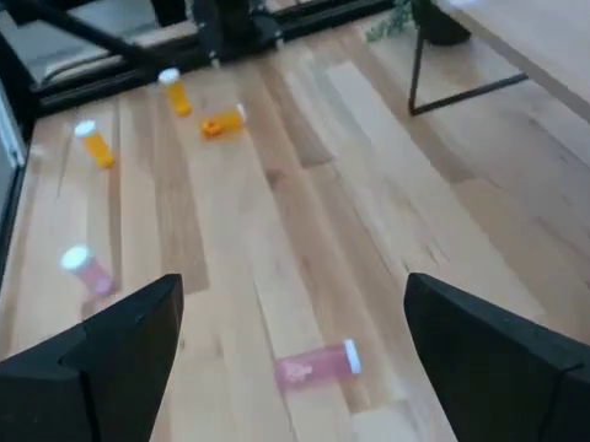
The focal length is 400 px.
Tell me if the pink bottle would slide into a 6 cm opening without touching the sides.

yes

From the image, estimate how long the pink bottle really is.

about 7.1 cm

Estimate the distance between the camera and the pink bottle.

about 31.6 cm

